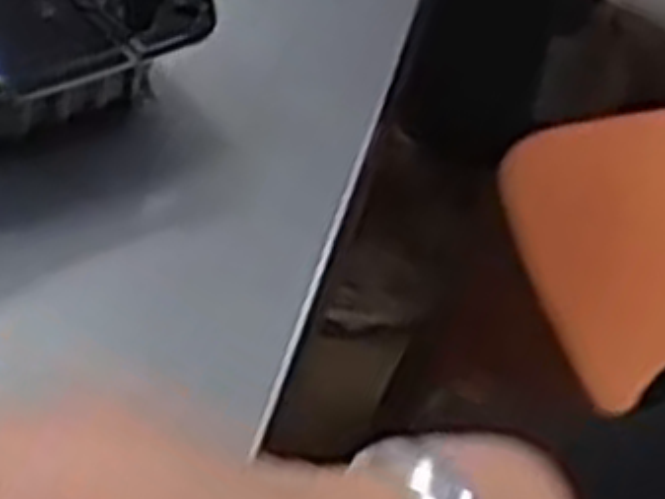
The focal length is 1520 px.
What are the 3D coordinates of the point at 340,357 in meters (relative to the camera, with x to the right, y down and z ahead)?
(0.005, 0.083, 1.174)

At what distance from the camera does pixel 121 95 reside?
0.566m

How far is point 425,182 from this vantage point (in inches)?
46.45

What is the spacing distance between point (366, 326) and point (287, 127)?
2.014 ft

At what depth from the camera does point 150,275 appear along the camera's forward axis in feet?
1.772

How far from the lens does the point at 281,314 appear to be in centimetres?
53.0

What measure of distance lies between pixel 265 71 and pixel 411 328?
582 mm

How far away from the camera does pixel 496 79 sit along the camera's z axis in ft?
4.598

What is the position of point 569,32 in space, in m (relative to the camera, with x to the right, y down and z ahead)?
(0.198, -0.183, 1.366)

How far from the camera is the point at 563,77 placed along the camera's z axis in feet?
4.611

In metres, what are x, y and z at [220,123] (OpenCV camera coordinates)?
(-0.042, -0.047, 0.574)

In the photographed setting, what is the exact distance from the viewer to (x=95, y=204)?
1.807 feet

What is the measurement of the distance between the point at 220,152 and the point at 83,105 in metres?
0.054

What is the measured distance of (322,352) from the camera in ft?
3.865

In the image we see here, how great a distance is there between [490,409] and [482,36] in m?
0.361

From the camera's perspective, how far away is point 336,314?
119.6cm

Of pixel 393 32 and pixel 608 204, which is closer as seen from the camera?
pixel 393 32

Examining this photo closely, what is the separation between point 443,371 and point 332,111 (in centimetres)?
59.5

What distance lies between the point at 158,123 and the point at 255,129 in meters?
0.037
